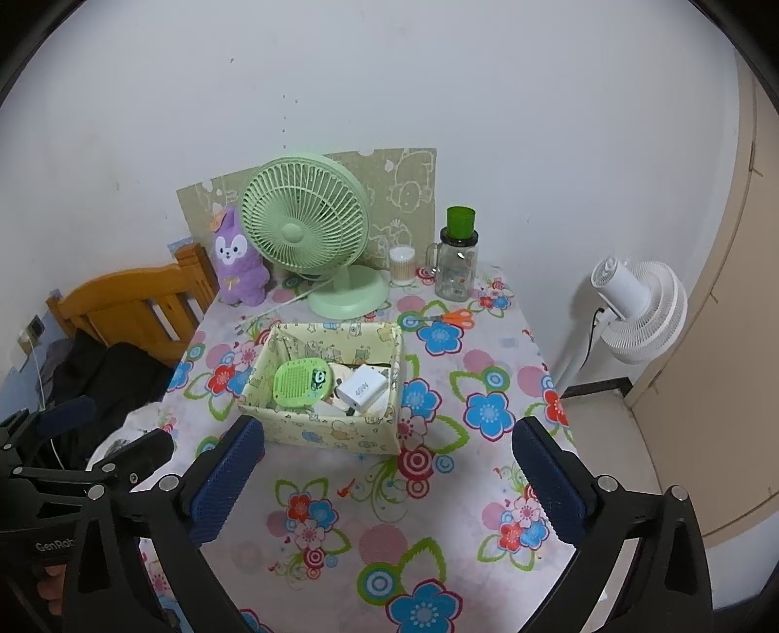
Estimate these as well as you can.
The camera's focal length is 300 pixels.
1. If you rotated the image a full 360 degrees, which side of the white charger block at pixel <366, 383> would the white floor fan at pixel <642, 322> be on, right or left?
right
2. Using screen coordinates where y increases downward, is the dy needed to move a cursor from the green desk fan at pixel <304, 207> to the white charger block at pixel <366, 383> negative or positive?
positive
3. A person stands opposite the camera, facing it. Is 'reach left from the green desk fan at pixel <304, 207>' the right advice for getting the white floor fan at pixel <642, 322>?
yes
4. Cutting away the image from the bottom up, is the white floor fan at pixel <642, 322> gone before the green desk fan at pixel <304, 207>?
yes
